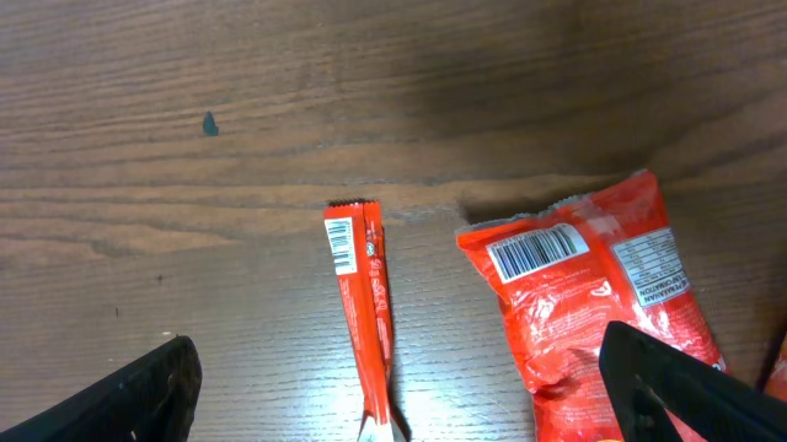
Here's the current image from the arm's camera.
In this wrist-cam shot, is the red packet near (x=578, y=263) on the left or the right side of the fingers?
Right.
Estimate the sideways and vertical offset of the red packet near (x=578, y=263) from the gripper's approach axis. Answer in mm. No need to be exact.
89mm to the right; 26mm down.
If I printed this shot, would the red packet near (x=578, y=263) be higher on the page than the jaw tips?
Yes.
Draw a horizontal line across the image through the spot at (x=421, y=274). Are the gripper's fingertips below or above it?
Below.
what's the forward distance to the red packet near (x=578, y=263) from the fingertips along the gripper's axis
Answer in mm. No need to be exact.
92mm.
